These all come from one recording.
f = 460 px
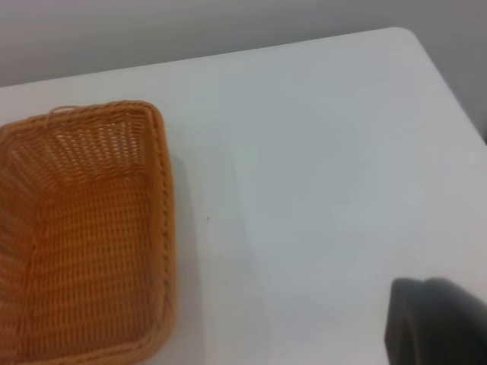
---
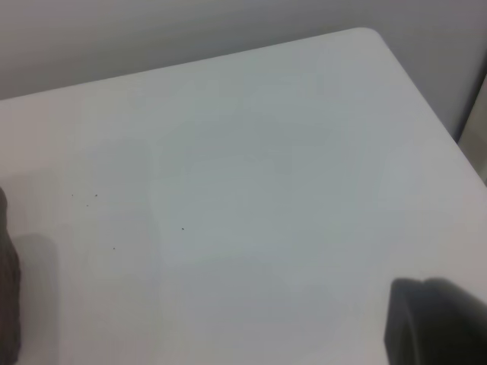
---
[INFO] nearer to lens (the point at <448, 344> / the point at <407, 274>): the point at <448, 344>
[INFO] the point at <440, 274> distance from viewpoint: 38.5cm
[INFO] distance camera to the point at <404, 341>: 11.0cm
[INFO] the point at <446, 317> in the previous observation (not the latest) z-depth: 10.3cm
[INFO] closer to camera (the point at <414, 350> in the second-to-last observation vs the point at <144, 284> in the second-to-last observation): the point at <414, 350> in the second-to-last observation
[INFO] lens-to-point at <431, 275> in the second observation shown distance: 38.3cm
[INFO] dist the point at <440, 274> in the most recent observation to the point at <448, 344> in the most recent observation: 32.1cm
